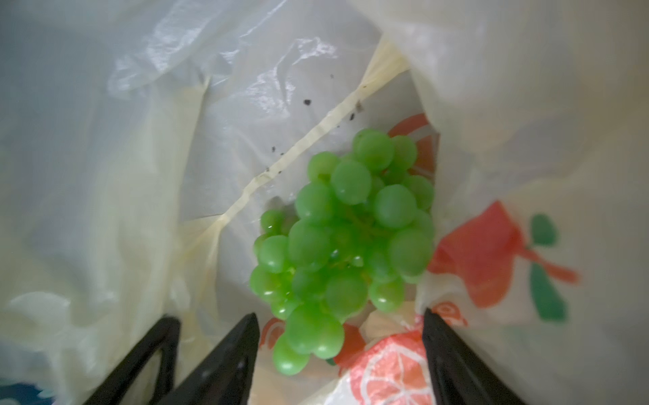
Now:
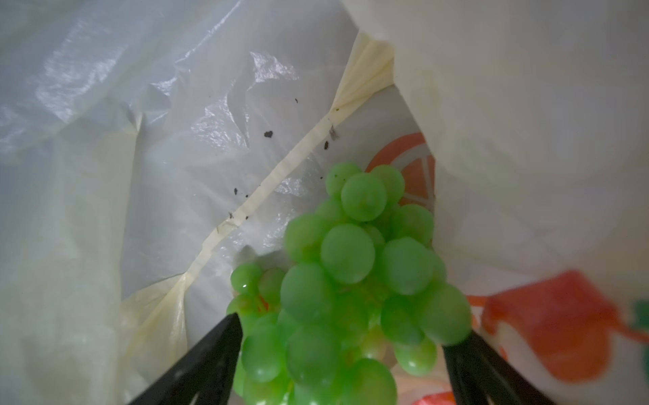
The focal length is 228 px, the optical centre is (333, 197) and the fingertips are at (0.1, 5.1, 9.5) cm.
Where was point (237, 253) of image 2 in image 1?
[268, 200]
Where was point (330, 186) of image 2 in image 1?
[352, 148]
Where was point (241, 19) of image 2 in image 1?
[295, 5]
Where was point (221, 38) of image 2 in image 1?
[277, 21]
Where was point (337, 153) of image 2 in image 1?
[360, 123]
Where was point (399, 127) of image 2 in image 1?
[417, 106]
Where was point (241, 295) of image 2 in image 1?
[266, 233]
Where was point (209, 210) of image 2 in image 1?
[252, 162]
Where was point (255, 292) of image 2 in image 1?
[277, 232]
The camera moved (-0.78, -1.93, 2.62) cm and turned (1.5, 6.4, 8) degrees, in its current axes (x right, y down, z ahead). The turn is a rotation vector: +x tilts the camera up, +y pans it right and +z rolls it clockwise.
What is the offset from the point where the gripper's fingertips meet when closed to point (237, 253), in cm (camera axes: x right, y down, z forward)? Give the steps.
Match in image 1: (268, 200)
Lens distortion: small, but non-square pixels can throw off triangulation
Estimated depth ≈ 15.7 cm
Right of the camera ≈ -6.7 cm
Down from the camera ≈ 3.6 cm
From the fingertips = (right, down, depth) − fingertips = (-6.7, 3.6, 15.7) − (0.1, 5.1, 9.5) = (-6.8, -1.5, 6.2) cm
Is that point where the fingertips would close? no
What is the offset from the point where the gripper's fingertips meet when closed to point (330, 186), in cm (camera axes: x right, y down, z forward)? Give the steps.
Match in image 1: (352, 148)
Lens distortion: small, but non-square pixels can throw off triangulation
Estimated depth ≈ 11.3 cm
Right of the camera = (x − centre x) × depth / focal length = (330 − 333) × 11.3 / 228 = -0.1 cm
Down from the camera = (y − centre y) × depth / focal length = (186 − 197) × 11.3 / 228 = -0.5 cm
From the fingertips = (right, down, depth) − fingertips = (-0.1, -0.5, 11.3) − (0.1, 5.1, 9.5) = (-0.2, -5.6, 1.8) cm
Is that point where the fingertips would close? no
